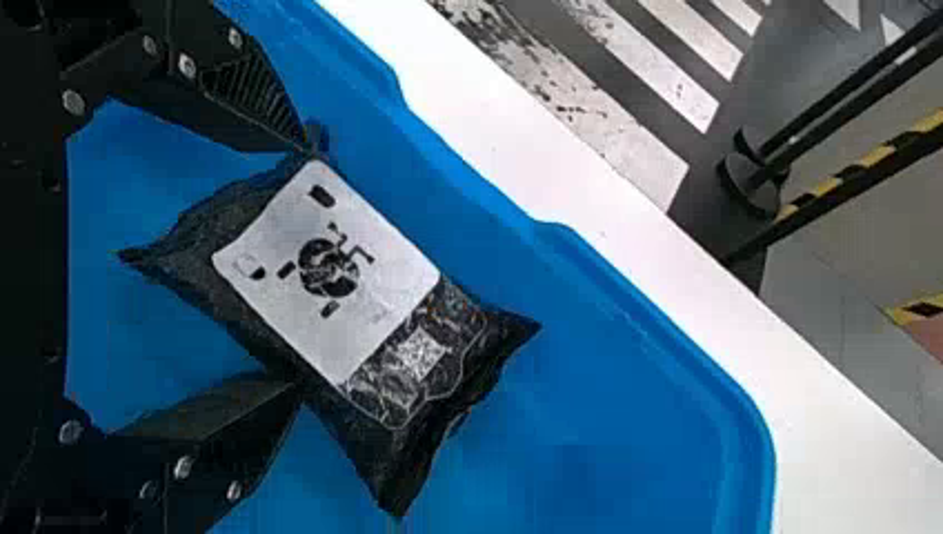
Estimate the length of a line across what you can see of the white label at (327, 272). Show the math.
Physical span ≈ 6.2 cm
Edges: (265, 210), (388, 332)
Span in the image = √((388 − 265)² + (332 − 210)²) = 173 px
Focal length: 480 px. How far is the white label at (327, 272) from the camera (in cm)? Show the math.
Distance from the camera = focal length × physical span ÷ span in the image = 480 × 6.2 ÷ 173 = 17.2 cm
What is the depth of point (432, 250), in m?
0.202
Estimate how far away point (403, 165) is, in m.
0.190
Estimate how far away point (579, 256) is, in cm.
18.7
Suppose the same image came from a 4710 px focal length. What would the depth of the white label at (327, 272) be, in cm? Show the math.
Distance from the camera = focal length × physical span ÷ span in the image = 4710 × 6.2 ÷ 173 = 168.8 cm
